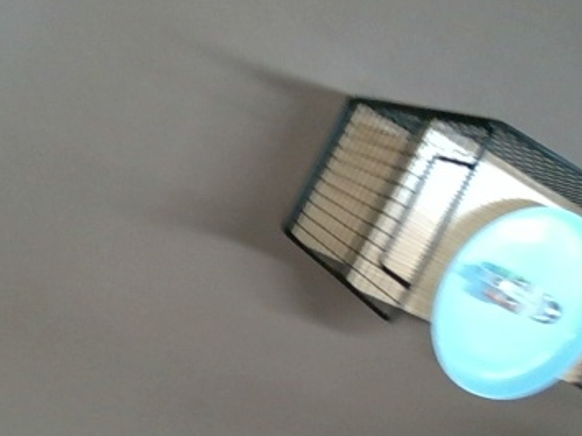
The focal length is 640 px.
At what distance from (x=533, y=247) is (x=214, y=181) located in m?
0.310

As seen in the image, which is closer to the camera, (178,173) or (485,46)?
(178,173)

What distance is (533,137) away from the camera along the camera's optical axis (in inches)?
29.31

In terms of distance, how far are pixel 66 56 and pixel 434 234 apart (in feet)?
1.185

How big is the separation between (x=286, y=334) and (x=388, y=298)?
18.9cm

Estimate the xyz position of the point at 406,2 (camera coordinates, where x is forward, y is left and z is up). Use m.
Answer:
(0.659, -0.115, 0.214)

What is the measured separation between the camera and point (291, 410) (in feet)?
2.412

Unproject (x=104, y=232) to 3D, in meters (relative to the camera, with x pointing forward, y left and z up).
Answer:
(0.623, 0.183, -0.015)

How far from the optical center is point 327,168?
66.5 centimetres

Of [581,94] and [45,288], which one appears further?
[581,94]

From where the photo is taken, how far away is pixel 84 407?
659mm

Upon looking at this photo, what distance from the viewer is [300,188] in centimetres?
67.3

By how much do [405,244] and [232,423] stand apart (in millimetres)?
319

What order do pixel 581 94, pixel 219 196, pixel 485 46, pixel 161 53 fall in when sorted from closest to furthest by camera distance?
pixel 161 53 < pixel 219 196 < pixel 485 46 < pixel 581 94

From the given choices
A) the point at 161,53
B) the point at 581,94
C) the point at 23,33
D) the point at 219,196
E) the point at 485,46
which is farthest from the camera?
the point at 581,94

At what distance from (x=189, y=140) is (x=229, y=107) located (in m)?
0.050

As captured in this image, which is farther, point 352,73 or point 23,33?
point 352,73

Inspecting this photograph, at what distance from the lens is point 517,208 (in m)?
0.573

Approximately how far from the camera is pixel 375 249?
21.18 inches

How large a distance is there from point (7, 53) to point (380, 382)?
0.534 metres

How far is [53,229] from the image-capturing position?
1.994ft

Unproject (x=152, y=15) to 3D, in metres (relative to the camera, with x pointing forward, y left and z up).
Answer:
(0.591, 0.126, 0.182)

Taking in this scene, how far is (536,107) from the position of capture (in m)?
0.736
